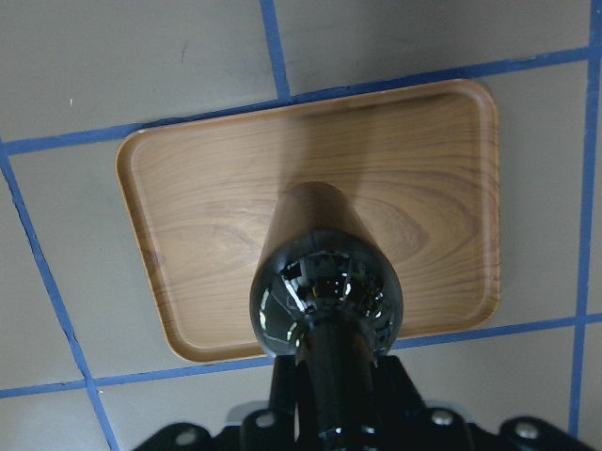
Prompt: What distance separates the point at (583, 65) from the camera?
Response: I'd estimate 0.338 meters.

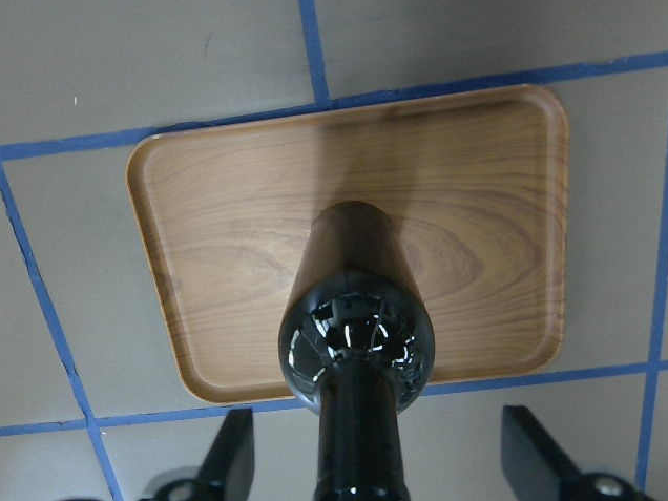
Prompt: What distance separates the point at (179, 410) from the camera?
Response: I'd estimate 0.423 meters.

